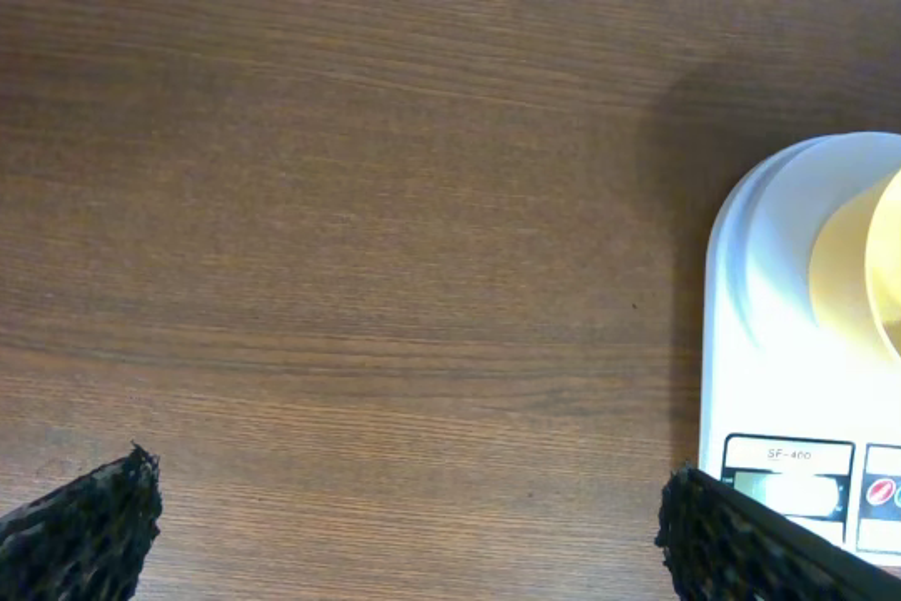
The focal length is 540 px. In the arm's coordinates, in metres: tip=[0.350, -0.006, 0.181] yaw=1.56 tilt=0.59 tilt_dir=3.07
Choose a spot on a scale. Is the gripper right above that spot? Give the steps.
Scale: at (795, 334)
Going straight down, the gripper lands at: (403, 412)
Error right in the picture ≈ 0.189 m
Error up in the picture ≈ 0.040 m
Picture right, in the arm's axes = (cos(yaw), sin(yaw)) = (cos(1.56), sin(1.56)) = (0.011, 1.000)
Picture up, in the arm's axes = (-sin(yaw), cos(yaw)) = (-1.000, 0.011)
Move = error right × picture right + error up × picture up = 0.189 × (0.011, 1.000) + 0.040 × (-1.000, 0.011) = (-0.038, 0.189) m
Target = tip + move = (0.350, -0.006) + (-0.038, 0.189) = (0.312, 0.183) m
Length of the move = √((-0.038)² + 0.189²) = 0.193 m
Lined up (within 0.02 m)? 0.193 ≥ 0.02, so no
